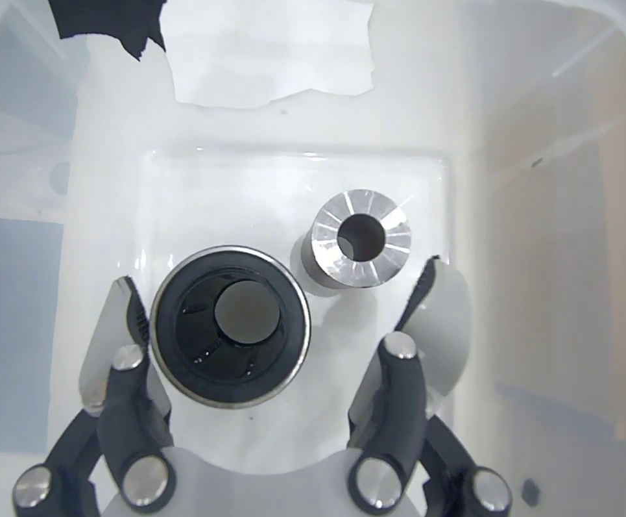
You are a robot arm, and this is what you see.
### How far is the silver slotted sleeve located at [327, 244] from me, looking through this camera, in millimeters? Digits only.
120

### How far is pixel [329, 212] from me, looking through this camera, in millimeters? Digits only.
122

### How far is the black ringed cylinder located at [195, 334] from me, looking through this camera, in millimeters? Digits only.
101

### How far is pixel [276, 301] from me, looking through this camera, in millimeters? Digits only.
101

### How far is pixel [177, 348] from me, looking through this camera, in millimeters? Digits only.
93

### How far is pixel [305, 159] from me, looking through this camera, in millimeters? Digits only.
174

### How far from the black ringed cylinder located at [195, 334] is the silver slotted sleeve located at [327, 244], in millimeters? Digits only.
58

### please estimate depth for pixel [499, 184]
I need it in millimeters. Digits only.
147

